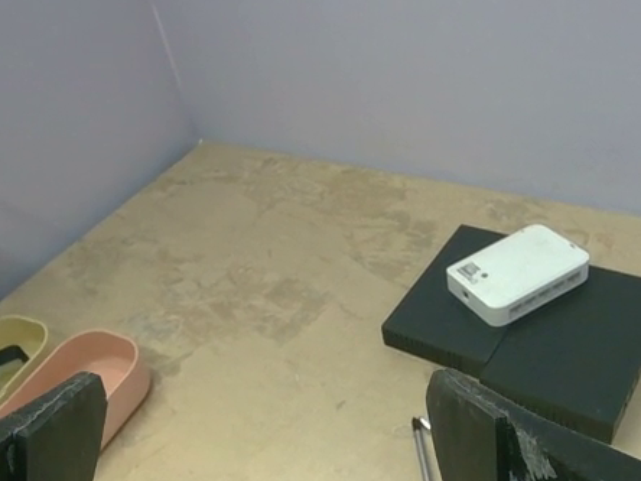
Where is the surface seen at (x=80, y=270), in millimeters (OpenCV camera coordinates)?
(-304, 38, 770)

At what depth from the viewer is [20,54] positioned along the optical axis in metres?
0.75

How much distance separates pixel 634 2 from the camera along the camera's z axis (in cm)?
54.9

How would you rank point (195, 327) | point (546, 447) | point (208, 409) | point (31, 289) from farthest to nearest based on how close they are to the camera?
point (31, 289), point (195, 327), point (208, 409), point (546, 447)

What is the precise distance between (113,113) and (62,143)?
0.09m

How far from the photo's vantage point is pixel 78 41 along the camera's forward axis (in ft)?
2.65

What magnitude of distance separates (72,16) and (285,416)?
0.58 m

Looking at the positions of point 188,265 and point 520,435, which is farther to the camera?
point 188,265

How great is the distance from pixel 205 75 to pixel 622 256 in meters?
0.60

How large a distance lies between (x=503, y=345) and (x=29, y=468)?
0.47 meters

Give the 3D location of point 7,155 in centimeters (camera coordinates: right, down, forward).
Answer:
(-38.9, -10.6, 75.9)

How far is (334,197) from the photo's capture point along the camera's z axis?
2.578ft

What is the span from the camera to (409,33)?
2.246ft

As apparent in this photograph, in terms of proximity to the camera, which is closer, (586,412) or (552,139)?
(586,412)

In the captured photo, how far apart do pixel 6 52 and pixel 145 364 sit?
0.43 meters

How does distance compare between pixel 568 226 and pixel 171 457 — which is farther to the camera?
pixel 568 226

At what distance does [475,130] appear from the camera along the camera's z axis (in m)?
0.70

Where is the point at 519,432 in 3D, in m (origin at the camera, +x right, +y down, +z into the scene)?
(0.030, 0.030, 0.097)

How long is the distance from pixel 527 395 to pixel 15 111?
662 millimetres

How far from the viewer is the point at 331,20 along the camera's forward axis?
2.406ft

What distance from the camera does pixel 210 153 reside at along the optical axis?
0.95m

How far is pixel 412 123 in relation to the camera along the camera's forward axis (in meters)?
0.75

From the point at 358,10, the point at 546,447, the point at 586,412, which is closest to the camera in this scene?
the point at 546,447
